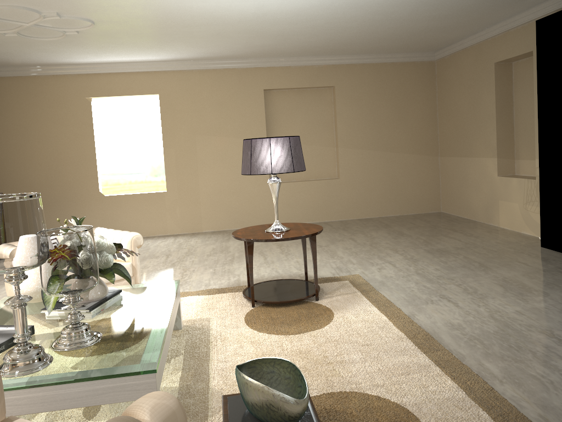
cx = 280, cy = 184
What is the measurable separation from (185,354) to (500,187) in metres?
4.49

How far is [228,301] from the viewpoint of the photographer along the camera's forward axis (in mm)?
3578

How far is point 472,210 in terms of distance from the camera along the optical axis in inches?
253

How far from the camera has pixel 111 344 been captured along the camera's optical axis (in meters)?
6.46

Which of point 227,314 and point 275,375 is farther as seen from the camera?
point 227,314

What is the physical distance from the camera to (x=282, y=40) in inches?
227

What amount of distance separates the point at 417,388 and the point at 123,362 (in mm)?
5091

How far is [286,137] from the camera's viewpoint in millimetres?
3367

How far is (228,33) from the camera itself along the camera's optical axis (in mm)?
5215

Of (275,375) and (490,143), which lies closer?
(275,375)

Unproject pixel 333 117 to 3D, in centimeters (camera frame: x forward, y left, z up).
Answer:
(715, -78, 99)

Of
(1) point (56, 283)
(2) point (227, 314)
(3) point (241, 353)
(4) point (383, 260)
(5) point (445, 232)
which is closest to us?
(1) point (56, 283)

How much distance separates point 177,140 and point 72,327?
4770 mm

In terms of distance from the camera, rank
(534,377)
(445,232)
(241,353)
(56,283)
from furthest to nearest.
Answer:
(445,232), (241,353), (534,377), (56,283)

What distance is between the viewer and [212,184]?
682 cm

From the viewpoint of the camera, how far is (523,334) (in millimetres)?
2693

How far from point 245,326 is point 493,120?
4245 mm

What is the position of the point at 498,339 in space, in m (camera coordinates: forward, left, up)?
(2.64, -1.18, -0.84)

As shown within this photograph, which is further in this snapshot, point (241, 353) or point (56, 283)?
point (241, 353)

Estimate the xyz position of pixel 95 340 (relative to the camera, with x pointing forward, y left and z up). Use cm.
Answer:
(215, 82, -69)

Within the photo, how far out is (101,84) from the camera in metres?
6.53

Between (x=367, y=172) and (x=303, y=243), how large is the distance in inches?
140

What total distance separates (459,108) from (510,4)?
1962mm
